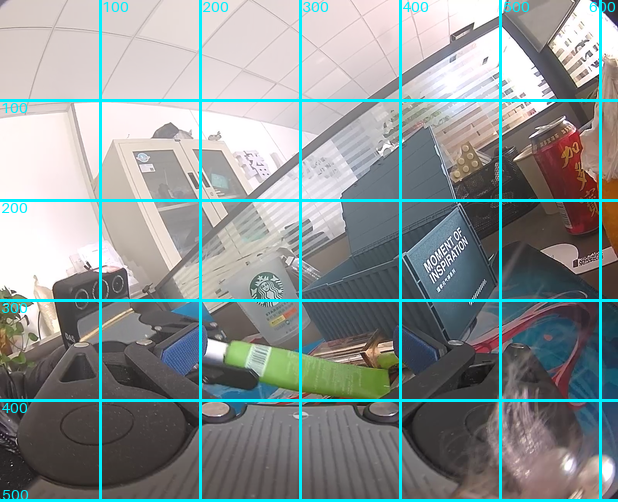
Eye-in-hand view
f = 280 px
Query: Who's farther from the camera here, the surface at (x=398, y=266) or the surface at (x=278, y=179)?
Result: the surface at (x=278, y=179)
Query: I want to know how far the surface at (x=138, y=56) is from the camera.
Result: 147.5 cm
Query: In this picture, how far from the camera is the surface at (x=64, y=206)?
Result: 123.6 cm
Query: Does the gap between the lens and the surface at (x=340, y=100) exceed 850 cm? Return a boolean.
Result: false
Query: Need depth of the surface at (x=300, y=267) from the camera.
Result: 63.9 cm
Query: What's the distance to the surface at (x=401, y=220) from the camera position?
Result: 33.3 cm
